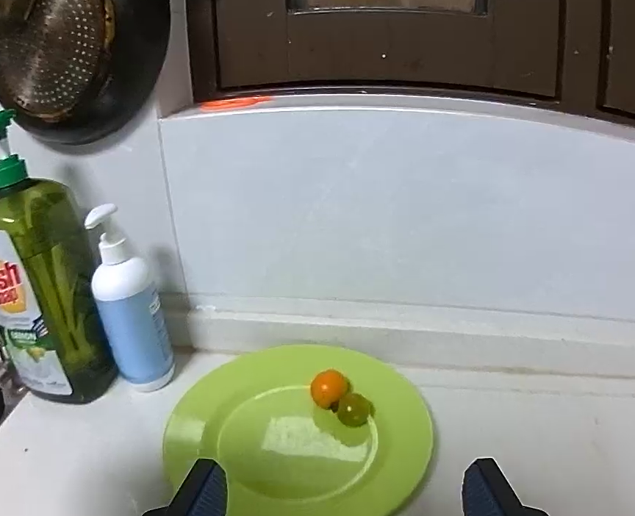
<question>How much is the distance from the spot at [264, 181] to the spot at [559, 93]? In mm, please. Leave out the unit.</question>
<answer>299</answer>
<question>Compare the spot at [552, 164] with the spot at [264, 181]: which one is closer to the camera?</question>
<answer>spot at [552, 164]</answer>
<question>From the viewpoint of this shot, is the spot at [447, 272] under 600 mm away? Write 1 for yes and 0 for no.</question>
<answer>1</answer>
